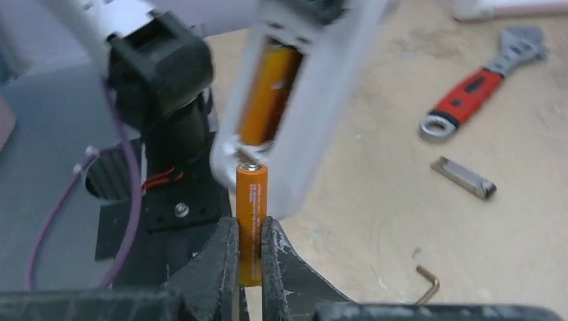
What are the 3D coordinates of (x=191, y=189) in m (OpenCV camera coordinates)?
(-0.091, 0.028, 0.420)

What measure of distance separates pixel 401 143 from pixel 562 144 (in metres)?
0.148

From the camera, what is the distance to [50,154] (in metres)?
0.487

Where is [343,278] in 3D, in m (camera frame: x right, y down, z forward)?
(0.046, 0.092, 0.344)

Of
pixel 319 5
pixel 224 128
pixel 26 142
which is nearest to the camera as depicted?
pixel 319 5

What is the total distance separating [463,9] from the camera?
591 millimetres

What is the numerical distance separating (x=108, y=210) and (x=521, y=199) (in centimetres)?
37.7

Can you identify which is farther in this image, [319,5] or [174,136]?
[174,136]

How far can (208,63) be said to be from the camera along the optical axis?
38.5 centimetres

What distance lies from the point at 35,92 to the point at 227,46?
280 mm

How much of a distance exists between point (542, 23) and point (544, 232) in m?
0.353

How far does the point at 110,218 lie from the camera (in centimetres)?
40.7

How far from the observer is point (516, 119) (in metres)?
0.458

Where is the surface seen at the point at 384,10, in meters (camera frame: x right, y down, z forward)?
(0.034, -0.051, 0.148)

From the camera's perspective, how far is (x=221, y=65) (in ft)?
1.926

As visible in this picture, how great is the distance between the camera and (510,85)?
0.499 meters

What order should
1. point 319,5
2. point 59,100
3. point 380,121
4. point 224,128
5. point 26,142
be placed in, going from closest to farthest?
point 319,5 → point 224,128 → point 380,121 → point 26,142 → point 59,100

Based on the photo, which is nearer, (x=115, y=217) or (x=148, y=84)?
(x=148, y=84)

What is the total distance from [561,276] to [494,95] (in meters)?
0.225

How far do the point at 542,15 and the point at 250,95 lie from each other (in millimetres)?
582

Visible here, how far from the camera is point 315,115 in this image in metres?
0.158

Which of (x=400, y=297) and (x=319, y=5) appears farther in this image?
(x=400, y=297)

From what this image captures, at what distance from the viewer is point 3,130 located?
1.654ft
